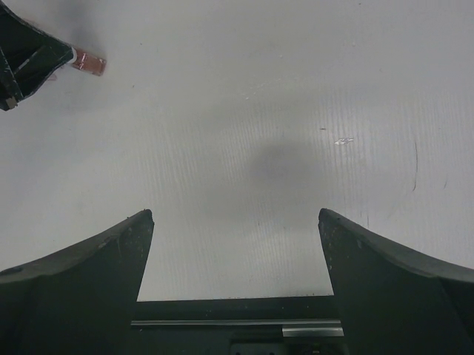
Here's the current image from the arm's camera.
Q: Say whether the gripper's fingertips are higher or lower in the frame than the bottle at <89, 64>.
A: In the frame, the gripper's fingertips appear lower than the bottle at <89, 64>.
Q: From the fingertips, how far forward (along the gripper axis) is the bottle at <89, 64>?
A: Around 0.207m forward.
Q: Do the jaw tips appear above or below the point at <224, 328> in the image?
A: The jaw tips appear above the point at <224, 328> in the image.
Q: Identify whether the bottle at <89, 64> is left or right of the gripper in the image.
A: My answer: left.
